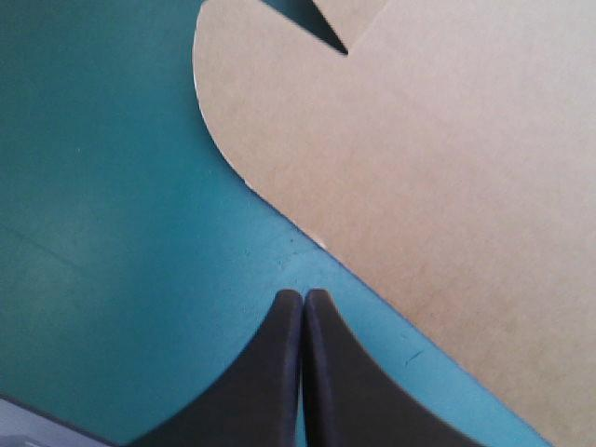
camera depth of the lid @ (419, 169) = 28.1 cm
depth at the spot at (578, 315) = 25.1 cm
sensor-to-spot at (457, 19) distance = 30.4 cm
